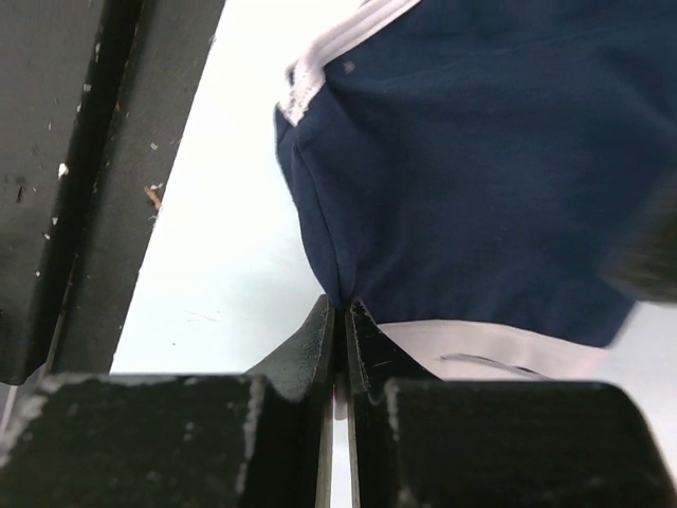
Prompt: So how far away from us is pixel (590,21) in this picture?
Response: 14 centimeters

Prompt: Camera distance of pixel (608,143)?
Response: 16 centimeters

Prompt: Pixel (600,192) closer than 9.6 centimeters to the lens? (Y/N)
Response: N

